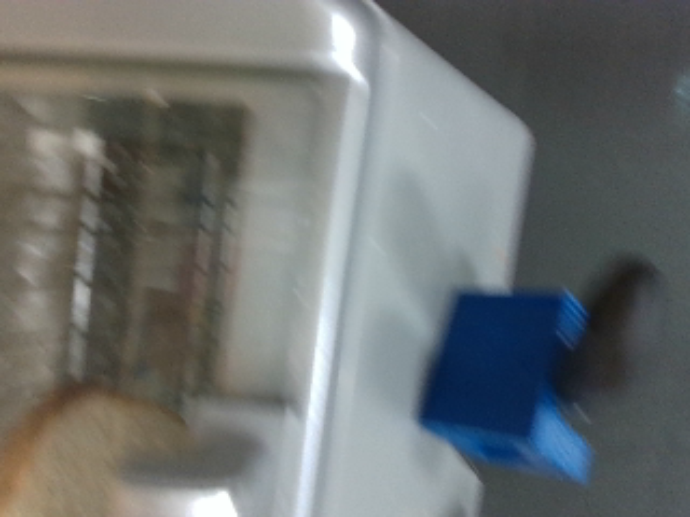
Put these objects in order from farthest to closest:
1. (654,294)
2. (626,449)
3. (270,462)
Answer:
(626,449), (270,462), (654,294)

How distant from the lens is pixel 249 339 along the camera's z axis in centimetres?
15.0

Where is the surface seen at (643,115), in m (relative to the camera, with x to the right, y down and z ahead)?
(0.187, -0.091, 0.430)

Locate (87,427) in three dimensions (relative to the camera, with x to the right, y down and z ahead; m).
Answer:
(-0.088, 0.056, 0.218)

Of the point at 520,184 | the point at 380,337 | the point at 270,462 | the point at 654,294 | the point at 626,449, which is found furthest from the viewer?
the point at 626,449

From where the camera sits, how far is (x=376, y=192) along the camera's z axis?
0.157m

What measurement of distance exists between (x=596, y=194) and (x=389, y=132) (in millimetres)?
322

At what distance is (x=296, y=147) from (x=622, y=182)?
34.6cm

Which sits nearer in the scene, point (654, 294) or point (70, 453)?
point (654, 294)

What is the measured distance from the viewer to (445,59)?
1.607ft

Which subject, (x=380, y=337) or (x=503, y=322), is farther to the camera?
(x=503, y=322)

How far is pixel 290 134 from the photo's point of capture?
0.477 ft

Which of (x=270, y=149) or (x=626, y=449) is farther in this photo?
(x=626, y=449)

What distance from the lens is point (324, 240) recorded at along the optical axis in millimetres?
147

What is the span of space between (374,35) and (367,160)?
0.090 ft

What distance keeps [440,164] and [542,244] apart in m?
0.281

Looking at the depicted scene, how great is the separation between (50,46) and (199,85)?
37mm

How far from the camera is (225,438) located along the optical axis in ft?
0.497

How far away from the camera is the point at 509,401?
0.634 ft

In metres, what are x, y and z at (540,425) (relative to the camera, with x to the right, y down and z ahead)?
(0.052, 0.048, 0.186)

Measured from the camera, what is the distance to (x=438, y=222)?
20.2 centimetres

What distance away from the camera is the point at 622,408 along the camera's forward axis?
1.415 ft

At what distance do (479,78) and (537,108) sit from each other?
1.92 inches
